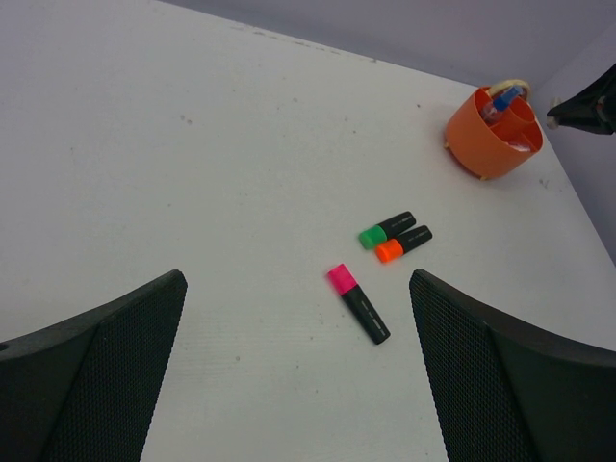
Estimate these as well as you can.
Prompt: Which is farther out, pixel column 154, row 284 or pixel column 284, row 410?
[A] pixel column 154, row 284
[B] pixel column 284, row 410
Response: [B]

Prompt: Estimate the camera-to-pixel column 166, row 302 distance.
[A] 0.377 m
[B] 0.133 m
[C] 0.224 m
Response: [B]

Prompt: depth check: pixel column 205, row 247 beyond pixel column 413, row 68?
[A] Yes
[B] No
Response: [B]

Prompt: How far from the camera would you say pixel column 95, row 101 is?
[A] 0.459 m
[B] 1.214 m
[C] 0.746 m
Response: [A]

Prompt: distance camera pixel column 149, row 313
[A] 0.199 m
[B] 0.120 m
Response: [B]

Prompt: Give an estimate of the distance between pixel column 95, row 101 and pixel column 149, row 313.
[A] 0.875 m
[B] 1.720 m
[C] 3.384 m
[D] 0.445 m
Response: [D]

